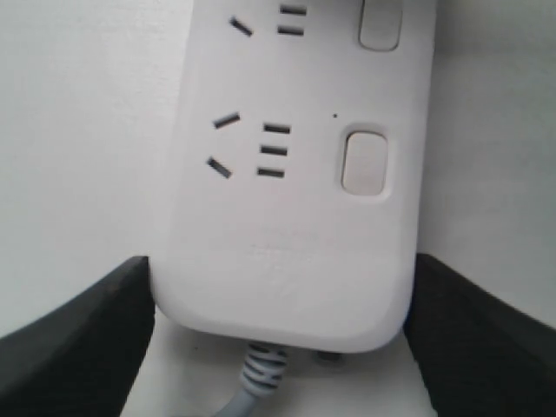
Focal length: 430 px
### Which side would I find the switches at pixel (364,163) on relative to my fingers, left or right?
right

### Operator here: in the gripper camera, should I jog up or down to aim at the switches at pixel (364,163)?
up

